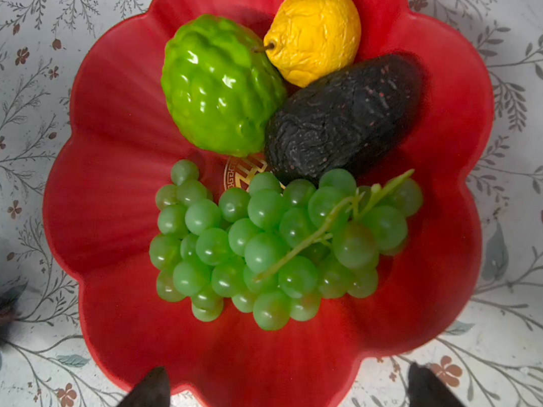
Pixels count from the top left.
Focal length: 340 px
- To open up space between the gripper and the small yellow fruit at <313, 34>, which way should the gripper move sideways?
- Left.
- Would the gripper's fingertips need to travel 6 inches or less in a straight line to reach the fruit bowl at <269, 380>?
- Yes.
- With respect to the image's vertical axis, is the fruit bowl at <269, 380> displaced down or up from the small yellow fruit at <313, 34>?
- Down.
